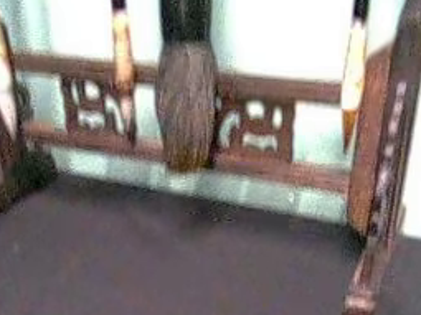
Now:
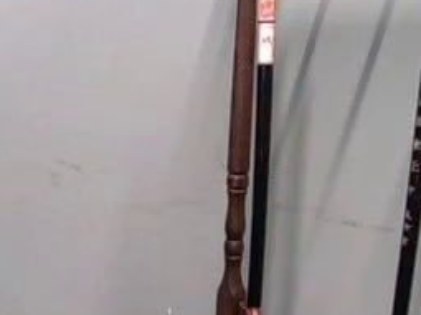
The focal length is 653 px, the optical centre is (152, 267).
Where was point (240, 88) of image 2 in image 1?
out of view
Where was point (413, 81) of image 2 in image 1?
out of view
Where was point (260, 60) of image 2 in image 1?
out of view
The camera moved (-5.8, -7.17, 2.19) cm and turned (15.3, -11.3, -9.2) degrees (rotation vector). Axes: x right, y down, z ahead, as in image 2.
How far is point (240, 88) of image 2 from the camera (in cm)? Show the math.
In image 1: out of view, so can't triangulate
Depth ≈ 35.1 cm
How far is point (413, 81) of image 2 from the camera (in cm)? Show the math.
In image 1: out of view, so can't triangulate
Depth ≈ 35.8 cm
